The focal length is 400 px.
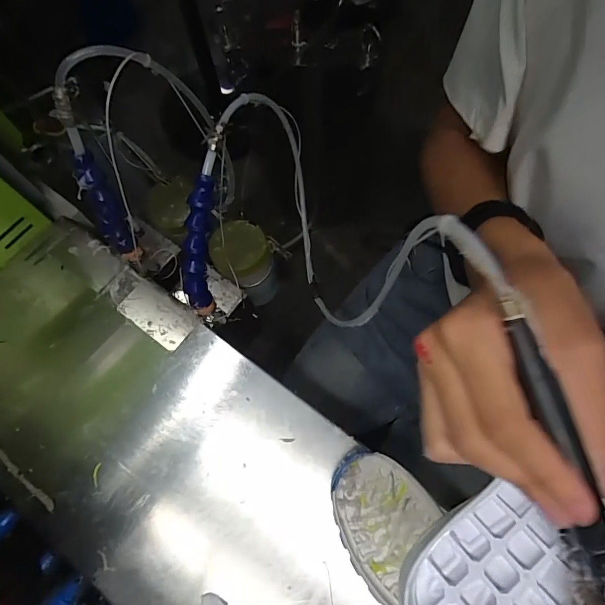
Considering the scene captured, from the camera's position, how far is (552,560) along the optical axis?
0.199 metres

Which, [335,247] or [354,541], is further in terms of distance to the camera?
[335,247]

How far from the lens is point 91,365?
16.62 inches

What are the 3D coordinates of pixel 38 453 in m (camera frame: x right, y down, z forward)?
(-0.262, 0.149, 0.393)

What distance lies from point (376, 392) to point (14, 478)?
425 mm

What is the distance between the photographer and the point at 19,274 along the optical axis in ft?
1.529

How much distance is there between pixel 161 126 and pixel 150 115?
46 mm

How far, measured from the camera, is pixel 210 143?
0.349 m

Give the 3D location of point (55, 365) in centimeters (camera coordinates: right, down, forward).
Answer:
(-26.3, 6.7, 42.2)

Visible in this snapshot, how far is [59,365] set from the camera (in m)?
0.423

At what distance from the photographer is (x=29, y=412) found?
1.333 ft

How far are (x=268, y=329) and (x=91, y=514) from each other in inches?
33.23

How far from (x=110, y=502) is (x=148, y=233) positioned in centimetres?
32.9

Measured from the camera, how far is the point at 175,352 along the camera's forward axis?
420mm

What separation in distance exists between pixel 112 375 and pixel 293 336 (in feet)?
2.741

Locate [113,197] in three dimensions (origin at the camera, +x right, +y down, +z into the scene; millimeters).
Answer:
(-180, -100, 379)

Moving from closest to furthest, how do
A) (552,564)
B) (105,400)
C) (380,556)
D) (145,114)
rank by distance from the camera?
(552,564) → (380,556) → (105,400) → (145,114)

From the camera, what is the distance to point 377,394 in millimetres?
565

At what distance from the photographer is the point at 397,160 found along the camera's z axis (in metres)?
1.088

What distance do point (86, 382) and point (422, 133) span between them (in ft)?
3.199

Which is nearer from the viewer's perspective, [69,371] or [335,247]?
[69,371]

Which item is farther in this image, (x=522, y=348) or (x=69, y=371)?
(x=69, y=371)

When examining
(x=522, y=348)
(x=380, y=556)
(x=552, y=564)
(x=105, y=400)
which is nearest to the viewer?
(x=522, y=348)
